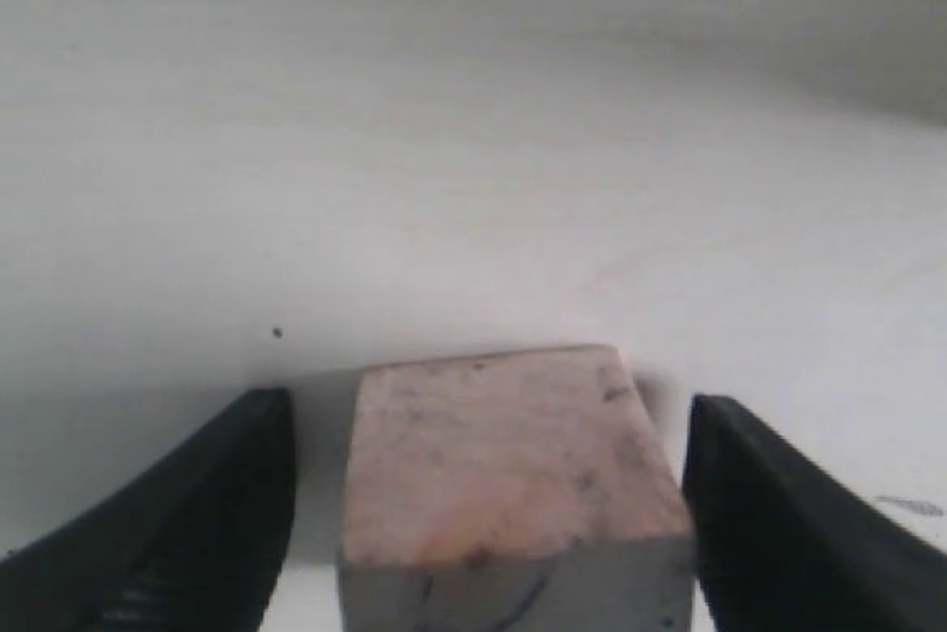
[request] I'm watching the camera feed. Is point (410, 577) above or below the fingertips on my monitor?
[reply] below
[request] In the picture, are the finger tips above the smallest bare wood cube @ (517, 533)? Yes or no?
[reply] yes
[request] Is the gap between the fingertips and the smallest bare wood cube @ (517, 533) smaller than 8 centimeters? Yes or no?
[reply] yes
